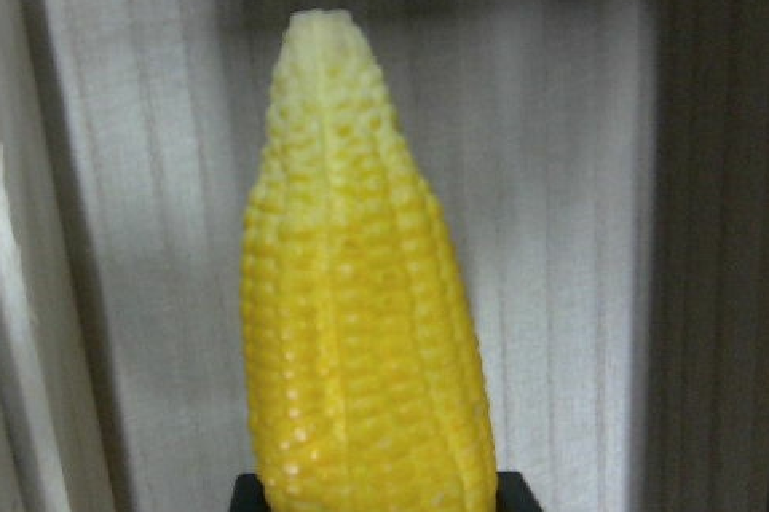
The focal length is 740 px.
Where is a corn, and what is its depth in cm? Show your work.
Location: (367, 394)
Opposite edges: (243, 333), (468, 314)
Size in the image = √((468 - 243)² + (333 - 314)²) = 226 px
Real size ≈ 4.3 cm
Depth = focal length · real size / size in the image = 740 · 4.3 / 226 = 14.1 cm
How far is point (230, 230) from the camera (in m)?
0.18
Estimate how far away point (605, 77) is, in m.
0.18
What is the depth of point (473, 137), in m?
0.18
